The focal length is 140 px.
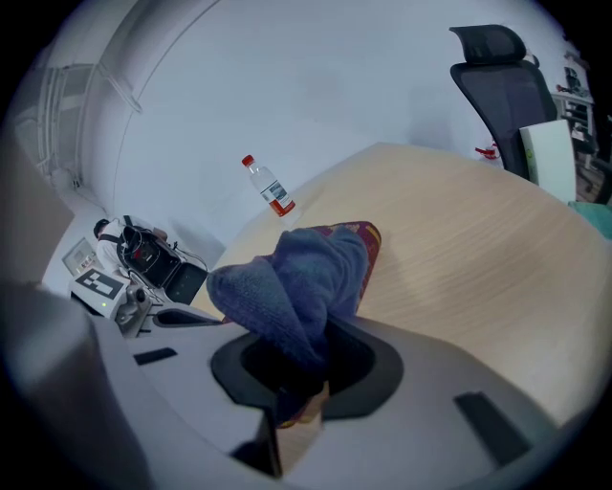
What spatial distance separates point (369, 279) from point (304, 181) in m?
0.764

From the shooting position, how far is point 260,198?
87.3 centimetres

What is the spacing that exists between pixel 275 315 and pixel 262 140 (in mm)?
894

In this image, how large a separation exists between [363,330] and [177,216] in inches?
59.73

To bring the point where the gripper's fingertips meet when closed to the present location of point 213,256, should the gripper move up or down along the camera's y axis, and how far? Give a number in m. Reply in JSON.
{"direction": "down", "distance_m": 0.080}

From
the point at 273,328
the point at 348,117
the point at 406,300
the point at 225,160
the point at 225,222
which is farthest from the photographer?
the point at 225,222

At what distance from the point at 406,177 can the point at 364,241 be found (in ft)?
0.774

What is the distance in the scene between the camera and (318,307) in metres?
0.091

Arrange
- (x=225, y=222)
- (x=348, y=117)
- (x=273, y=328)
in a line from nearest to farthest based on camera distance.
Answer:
1. (x=273, y=328)
2. (x=348, y=117)
3. (x=225, y=222)

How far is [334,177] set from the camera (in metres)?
0.547

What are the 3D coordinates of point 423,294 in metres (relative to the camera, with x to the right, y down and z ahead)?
(0.107, 0.049, 0.113)

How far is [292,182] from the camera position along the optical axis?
2.656 ft

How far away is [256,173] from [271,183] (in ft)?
0.158

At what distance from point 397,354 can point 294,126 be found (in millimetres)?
893

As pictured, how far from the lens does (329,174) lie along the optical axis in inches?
25.01

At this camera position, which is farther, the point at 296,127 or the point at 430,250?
the point at 296,127

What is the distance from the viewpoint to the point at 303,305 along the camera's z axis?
8.9 centimetres

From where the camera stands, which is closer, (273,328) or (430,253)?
(273,328)

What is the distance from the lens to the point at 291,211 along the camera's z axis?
1.360ft

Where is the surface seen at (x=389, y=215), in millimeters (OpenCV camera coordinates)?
(129, -44, 216)

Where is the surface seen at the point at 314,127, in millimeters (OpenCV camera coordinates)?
(19, -601, 637)

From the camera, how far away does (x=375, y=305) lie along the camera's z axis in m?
0.135

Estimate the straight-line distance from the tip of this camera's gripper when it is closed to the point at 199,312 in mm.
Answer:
169

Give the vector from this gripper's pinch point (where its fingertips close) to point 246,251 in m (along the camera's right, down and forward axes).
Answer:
(-0.234, -0.021, 0.407)

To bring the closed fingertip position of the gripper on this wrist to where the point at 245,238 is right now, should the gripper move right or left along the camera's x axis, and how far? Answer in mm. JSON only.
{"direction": "left", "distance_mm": 304}

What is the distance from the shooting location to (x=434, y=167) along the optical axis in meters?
0.231

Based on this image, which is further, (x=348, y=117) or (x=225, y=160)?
(x=225, y=160)
